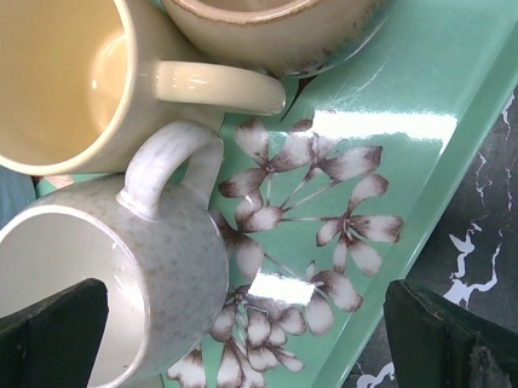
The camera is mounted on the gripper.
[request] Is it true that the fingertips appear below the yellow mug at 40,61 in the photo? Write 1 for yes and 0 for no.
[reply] 1
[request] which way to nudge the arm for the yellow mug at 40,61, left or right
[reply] left
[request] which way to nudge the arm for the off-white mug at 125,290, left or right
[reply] left
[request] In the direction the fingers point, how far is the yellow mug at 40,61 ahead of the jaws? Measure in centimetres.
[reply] 11.3
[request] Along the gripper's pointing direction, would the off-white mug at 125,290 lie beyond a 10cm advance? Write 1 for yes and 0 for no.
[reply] 0
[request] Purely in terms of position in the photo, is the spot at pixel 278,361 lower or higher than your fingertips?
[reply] lower
